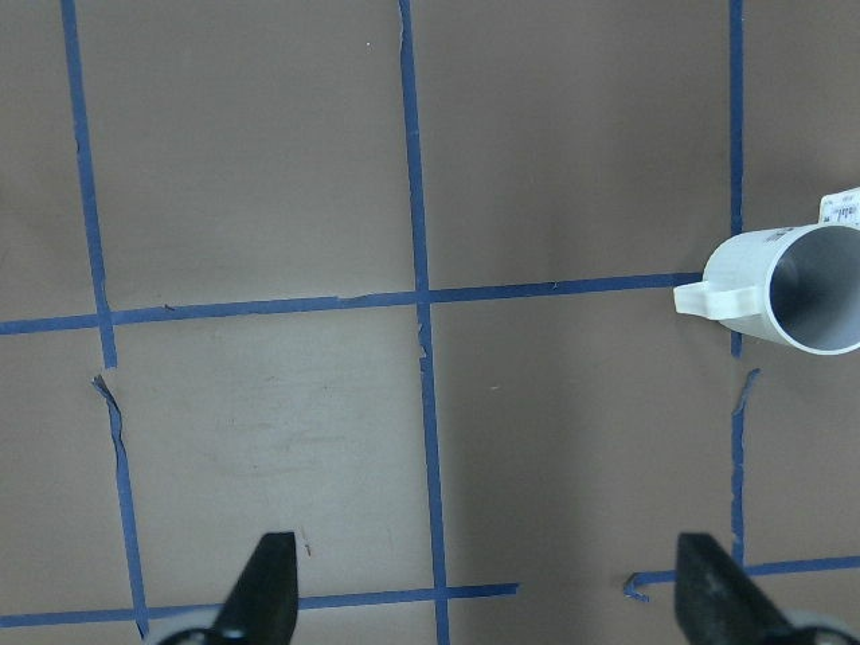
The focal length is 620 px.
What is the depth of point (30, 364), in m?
0.474
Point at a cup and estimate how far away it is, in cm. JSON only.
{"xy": [781, 285], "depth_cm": 47.6}
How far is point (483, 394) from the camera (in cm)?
48.3
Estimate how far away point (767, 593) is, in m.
0.505
